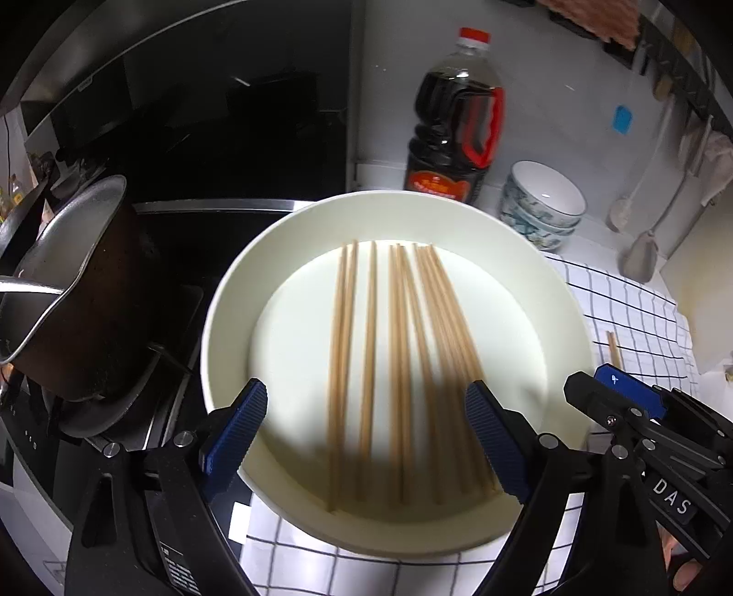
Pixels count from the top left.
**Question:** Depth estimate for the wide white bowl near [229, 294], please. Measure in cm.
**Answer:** around 18.5 cm

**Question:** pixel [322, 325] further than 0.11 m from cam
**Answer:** yep

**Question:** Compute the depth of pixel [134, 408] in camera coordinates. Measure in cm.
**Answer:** around 16.8 cm

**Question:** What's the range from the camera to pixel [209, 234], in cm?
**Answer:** around 32.9 cm

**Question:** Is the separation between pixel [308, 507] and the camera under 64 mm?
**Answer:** nope

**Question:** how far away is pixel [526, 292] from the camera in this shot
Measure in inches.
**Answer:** around 9.7 in

